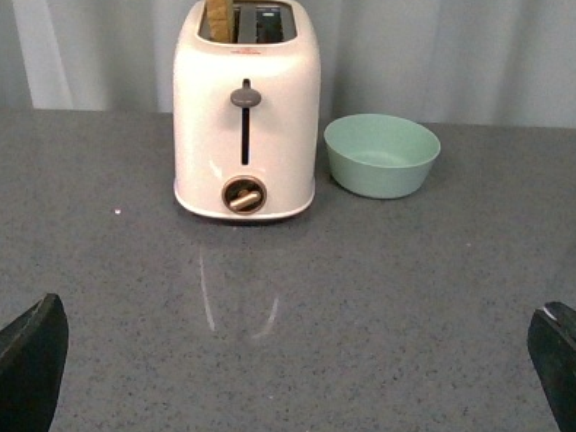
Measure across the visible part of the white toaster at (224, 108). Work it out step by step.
True size ≈ 12.1 cm
Edge pixels: (174, 108), (318, 108)
Size in the image = 318 − 174 = 144 px
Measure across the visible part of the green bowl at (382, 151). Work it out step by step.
True size ≈ 11.4 cm
Edge pixels: (330, 156), (436, 156)
Size in the image = 436 − 330 = 106 px
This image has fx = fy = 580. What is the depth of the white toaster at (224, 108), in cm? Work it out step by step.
Distance from the camera = focal length × true size ÷ size in the image = 580 × 12.1 ÷ 144 = 48.7 cm
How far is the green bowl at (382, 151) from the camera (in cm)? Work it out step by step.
Distance from the camera = focal length × true size ÷ size in the image = 580 × 11.4 ÷ 106 = 62.4 cm
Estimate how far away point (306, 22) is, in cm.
55.3
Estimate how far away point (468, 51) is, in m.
0.714
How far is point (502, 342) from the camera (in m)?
0.425
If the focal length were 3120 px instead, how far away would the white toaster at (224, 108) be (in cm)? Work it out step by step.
Distance from the camera = focal length × true size ÷ size in the image = 3120 × 12.1 ÷ 144 = 262.2 cm
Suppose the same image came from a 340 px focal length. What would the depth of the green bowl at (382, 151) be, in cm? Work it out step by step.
Distance from the camera = focal length × true size ÷ size in the image = 340 × 11.4 ÷ 106 = 36.6 cm
